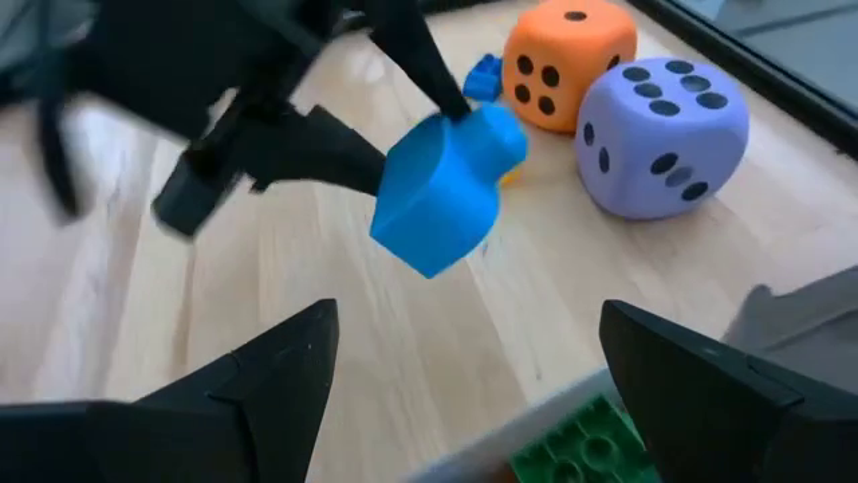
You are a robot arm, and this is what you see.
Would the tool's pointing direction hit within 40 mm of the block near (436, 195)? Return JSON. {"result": true}
